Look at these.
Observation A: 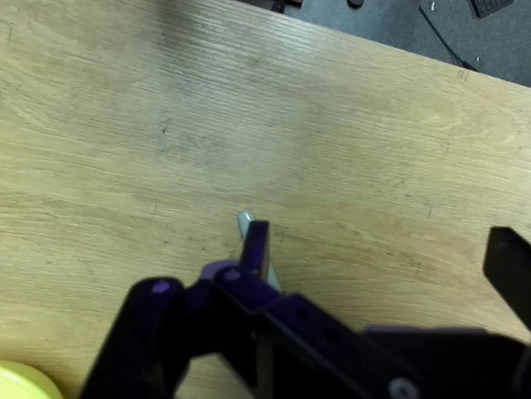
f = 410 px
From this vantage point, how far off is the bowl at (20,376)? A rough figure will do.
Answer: about 330 millimeters
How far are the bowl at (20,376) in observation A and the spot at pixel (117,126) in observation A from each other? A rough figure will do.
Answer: about 219 millimeters
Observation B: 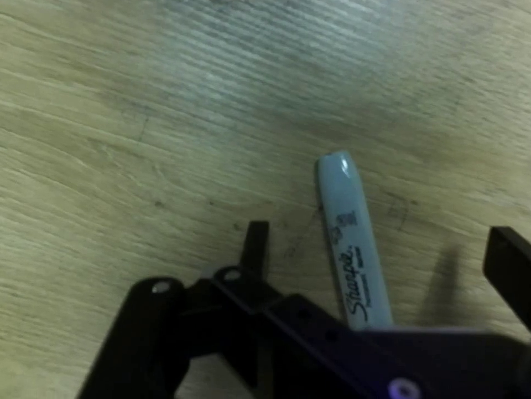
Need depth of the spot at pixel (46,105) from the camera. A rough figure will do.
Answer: about 185 millimeters
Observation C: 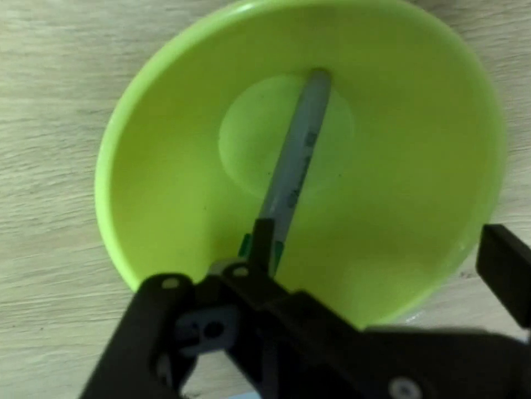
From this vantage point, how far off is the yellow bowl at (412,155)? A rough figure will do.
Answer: about 202 millimeters
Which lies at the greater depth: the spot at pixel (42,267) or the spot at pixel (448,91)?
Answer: the spot at pixel (42,267)
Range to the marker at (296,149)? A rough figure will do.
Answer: about 185 millimeters
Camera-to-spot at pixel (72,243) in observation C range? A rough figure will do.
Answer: about 253 millimeters
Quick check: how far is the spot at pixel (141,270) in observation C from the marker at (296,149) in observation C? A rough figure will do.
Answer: about 86 millimeters
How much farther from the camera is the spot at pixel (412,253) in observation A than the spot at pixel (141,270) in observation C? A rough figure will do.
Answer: 226 millimeters
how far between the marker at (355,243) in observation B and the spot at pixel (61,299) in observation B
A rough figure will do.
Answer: about 136 millimeters
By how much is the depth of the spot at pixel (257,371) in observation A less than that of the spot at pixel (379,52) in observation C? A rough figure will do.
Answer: 67 millimeters
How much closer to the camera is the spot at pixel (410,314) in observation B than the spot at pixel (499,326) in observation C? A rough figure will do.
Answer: 160 millimeters
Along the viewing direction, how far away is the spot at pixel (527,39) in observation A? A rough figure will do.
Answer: about 1263 millimeters
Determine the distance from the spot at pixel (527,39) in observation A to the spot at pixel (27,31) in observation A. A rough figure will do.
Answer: about 1432 millimeters
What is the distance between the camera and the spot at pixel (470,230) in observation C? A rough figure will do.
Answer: about 180 millimeters
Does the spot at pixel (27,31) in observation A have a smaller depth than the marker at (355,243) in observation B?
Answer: no
